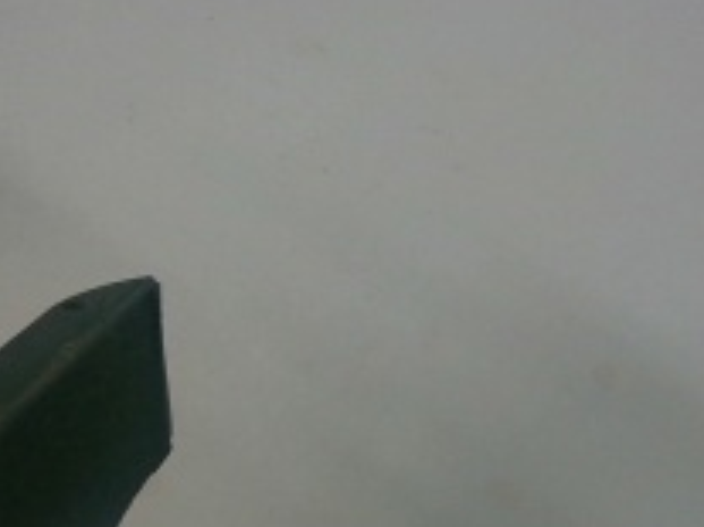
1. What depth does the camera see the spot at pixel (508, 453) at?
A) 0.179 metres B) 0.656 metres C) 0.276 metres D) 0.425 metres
A)
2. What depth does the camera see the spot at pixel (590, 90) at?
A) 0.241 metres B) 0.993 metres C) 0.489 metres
A)
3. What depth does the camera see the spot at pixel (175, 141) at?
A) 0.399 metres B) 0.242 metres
B)
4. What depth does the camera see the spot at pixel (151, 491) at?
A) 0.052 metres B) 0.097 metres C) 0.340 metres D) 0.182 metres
D)
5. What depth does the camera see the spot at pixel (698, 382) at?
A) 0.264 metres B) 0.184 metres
B)
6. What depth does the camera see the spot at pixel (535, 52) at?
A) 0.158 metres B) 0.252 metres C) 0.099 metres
B)
